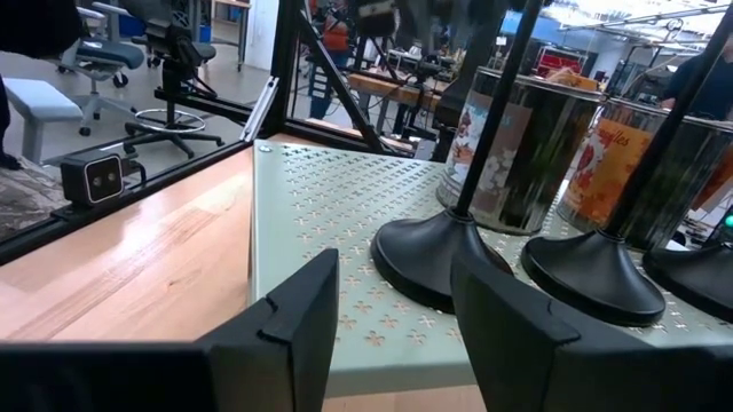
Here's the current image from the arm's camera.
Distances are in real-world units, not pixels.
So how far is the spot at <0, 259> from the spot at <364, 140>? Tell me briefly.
About 57.9 cm.
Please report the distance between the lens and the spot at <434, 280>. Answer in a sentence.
I'd say 16.6 cm.
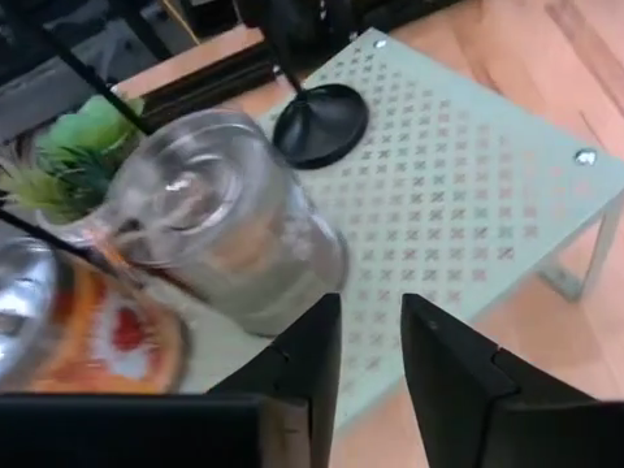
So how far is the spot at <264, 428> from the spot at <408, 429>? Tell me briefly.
About 29.7 cm.
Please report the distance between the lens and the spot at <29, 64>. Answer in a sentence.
I'd say 328.1 cm.
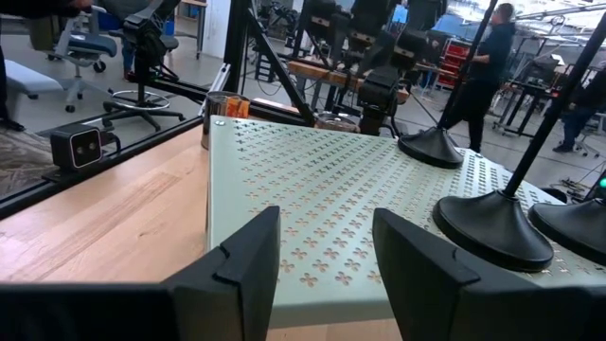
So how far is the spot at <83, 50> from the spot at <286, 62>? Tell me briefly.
About 175.5 cm.
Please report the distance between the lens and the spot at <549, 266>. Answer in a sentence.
I'd say 17.7 cm.
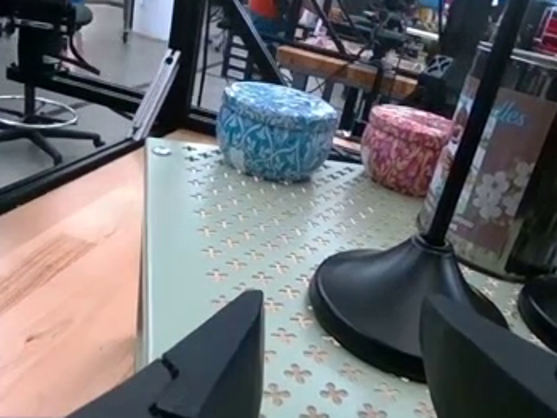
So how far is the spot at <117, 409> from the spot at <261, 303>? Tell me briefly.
About 4.2 cm.
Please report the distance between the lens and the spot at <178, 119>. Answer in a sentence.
I'd say 79.5 cm.
